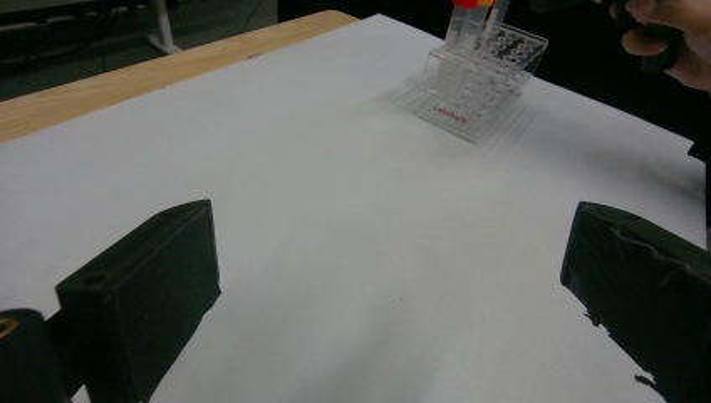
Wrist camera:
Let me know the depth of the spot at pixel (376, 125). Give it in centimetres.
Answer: 37.9 centimetres
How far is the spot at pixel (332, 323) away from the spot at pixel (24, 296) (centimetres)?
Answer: 17.4 centimetres
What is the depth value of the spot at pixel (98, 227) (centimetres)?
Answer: 24.2 centimetres
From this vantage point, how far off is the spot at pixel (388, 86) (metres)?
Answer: 0.442 metres
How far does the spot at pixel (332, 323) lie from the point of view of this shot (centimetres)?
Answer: 21.9 centimetres
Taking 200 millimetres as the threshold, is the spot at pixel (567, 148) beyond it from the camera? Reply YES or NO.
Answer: YES
